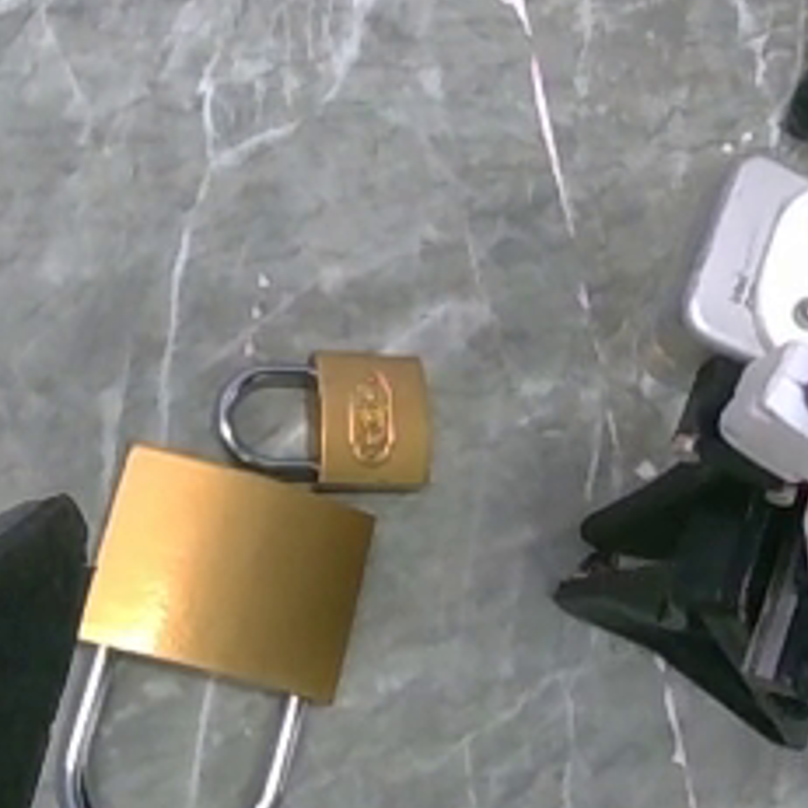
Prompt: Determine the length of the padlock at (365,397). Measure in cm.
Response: roughly 5.6 centimeters

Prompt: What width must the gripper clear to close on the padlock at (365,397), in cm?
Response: roughly 3.6 centimeters

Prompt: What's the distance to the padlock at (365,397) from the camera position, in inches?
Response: roughly 14.6 inches

